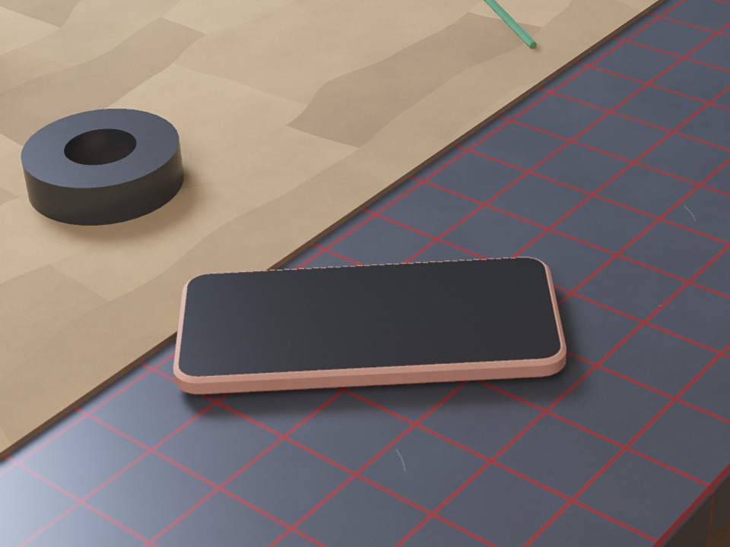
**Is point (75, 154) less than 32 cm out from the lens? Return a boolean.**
false

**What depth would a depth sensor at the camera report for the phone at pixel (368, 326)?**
around 61.5 cm

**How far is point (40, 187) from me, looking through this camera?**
around 69.7 cm

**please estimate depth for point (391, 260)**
around 67.0 cm

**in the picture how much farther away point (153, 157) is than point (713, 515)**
around 14.8 cm

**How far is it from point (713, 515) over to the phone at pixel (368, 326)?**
around 14.6 cm

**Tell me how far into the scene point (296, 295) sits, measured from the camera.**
around 63.3 cm

